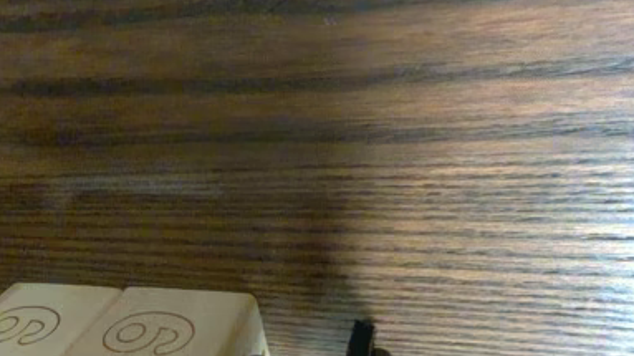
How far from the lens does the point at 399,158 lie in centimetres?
8.5

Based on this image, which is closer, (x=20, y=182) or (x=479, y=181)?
(x=479, y=181)

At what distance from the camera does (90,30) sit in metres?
0.088

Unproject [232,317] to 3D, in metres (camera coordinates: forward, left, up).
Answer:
(0.098, 0.016, -0.026)

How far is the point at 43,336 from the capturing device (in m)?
0.100

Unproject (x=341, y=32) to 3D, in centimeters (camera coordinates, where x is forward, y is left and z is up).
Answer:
(7.8, -0.3, 2.1)

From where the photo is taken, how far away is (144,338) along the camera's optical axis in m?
0.095

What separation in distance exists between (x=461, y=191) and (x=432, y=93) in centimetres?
1.6

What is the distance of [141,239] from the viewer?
105mm

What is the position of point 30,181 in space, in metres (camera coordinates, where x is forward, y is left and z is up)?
(0.106, 0.058, -0.001)

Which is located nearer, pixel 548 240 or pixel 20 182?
pixel 548 240

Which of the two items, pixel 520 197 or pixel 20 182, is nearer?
pixel 520 197

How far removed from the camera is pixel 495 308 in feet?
0.302

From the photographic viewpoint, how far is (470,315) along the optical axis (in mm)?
94

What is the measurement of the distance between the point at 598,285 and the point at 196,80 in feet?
0.234

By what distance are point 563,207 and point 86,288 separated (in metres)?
0.094

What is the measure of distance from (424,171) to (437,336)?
3.3 cm

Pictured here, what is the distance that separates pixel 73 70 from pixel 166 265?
0.041m

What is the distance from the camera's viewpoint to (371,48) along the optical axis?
0.078 m

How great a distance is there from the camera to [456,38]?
0.075 metres
